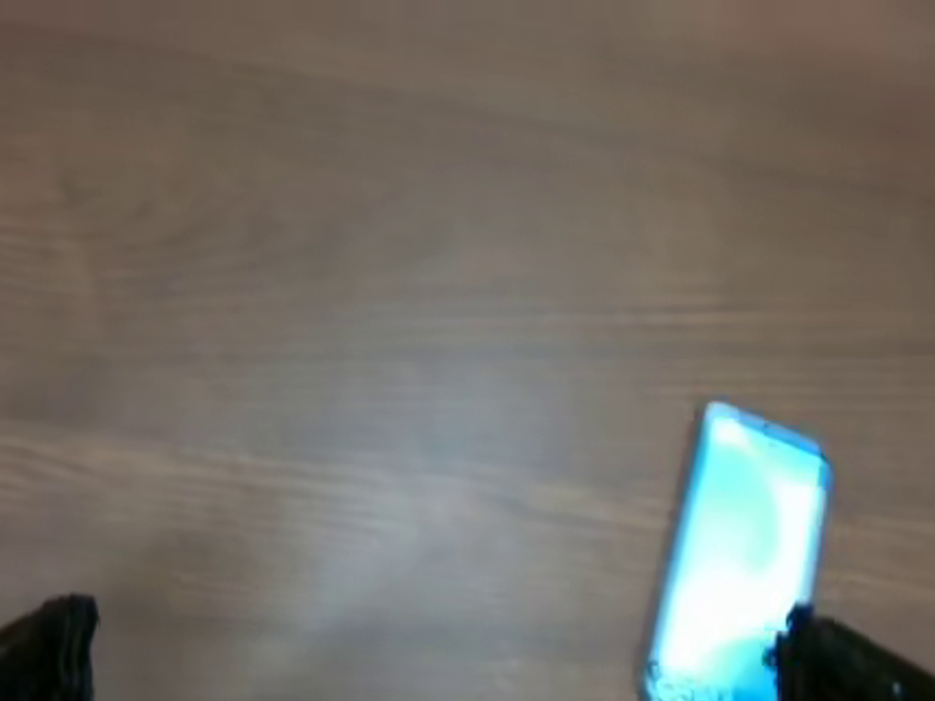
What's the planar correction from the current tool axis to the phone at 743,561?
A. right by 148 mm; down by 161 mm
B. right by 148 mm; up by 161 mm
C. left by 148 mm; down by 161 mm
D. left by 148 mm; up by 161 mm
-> A
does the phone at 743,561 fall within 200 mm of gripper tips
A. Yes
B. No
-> B
